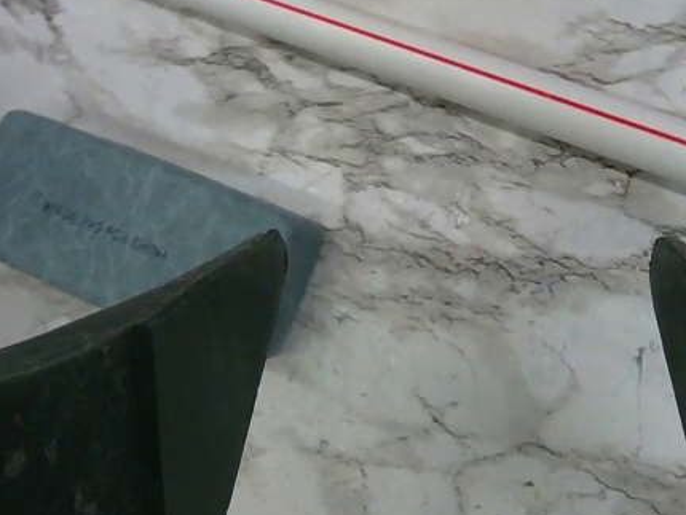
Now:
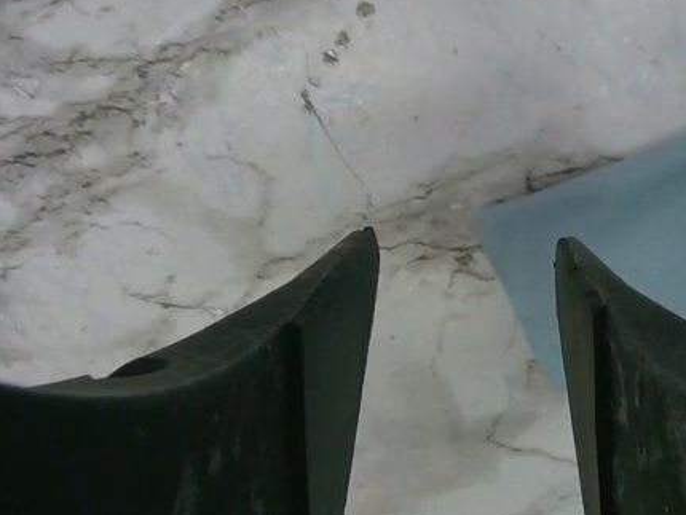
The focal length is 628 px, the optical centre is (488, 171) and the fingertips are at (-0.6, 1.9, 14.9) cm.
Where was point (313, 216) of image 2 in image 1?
[589, 433]
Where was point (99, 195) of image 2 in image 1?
[450, 315]
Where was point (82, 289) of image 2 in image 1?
[385, 366]
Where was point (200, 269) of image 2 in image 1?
[480, 412]
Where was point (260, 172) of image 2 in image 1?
[573, 378]
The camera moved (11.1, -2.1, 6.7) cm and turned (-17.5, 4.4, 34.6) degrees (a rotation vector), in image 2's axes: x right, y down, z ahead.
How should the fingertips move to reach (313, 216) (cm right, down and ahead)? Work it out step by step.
Match in image 1: (589, 433)
Lens distortion: small
Corrected for the turn = (589, 433) rotated by (17.5, -4.4, -34.6) degrees = (605, 156)
Disparity in x = 605 - 313 = 292 px
Pixels from centre = 605 - 488 = 117 px
Depth = (focal length * move right - pixels from centre * move ahead) / disparity = (628 * 11.1 - 117 * 6.7) / 292 = (6970.8 - 783.9) / 292 = 6186.9 / 292 = 21.2 cm
Right of the camera = (x - centre x) * depth / focal length = (313 - 488) * 21.2 / 628 = -5.9 cm
Down from the camera = (y - centre y) * depth / focal length = (216 - 171) * 21.2 / 628 = 1.5 cm
From the fingertips = (right, down, depth) - fingertips = (-5.9, 1.5, 21.2) - (-0.6, 1.9, 14.9) = (-5.3, -0.4, 6.3) cm
Between the fingers? no
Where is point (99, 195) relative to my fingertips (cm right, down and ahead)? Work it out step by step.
Match in image 1: (450, 315)
Lens distortion: small
Corrected for the turn = (450, 315) rotated by (17.5, -4.4, -34.6) degrees = (436, 142)
Disparity in x = 436 - 99 = 337 px
Pixels from centre = 436 - 488 = -52 px
Depth = (focal length * move right - pixels from centre * move ahead) / disparity = (628 * 11.1 - (-52) * 6.7) / 337 = (6970.8 - (-348.4)) / 337 = 7319.2 / 337 = 21.7 cm
Right of the camera ~ -13.6 cm
Down from the camera ~ 0.8 cm
From the fingertips = (right, down, depth) - fingertips = (-13.6, 0.8, 21.7) - (-0.6, 1.9, 14.9) = (-13.0, -1.1, 6.8) cm
Between the fingers? no
